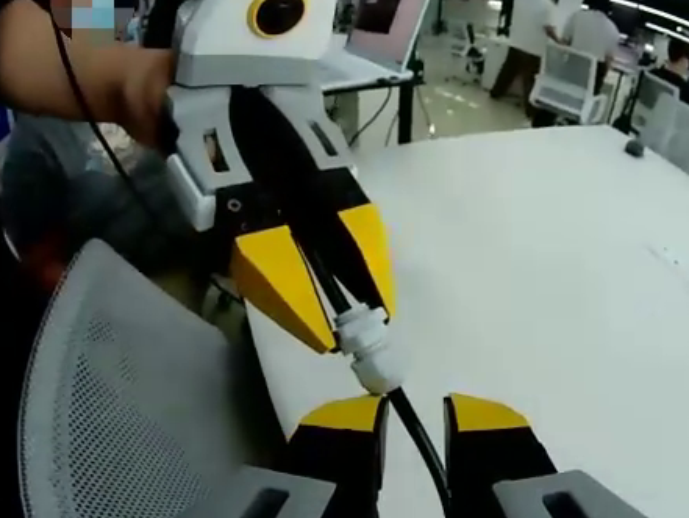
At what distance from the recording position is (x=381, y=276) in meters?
0.14

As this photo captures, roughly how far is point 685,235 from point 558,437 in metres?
0.54

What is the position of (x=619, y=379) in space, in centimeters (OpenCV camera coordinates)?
(26.9, 13.2, 23.3)

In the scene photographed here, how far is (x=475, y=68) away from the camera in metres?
3.66

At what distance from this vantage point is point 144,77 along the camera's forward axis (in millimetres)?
145

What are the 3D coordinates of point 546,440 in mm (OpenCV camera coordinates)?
(160, 160, 210)

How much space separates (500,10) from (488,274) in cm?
531.2

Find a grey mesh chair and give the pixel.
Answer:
(92, 440)

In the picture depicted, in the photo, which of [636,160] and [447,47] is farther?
[447,47]

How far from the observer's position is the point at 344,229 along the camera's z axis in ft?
0.47

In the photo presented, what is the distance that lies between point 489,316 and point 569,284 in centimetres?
12.7

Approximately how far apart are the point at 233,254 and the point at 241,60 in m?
0.09

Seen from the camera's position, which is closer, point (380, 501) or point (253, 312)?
point (380, 501)

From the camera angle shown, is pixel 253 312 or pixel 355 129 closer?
pixel 253 312

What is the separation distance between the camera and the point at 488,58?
3.28 meters

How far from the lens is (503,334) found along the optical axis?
29.8 centimetres

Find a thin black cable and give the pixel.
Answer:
(422, 449)

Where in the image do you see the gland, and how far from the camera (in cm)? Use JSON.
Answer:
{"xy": [371, 356], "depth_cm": 11.5}

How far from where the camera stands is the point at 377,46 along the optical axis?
22.81 inches

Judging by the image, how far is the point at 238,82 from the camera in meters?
0.14
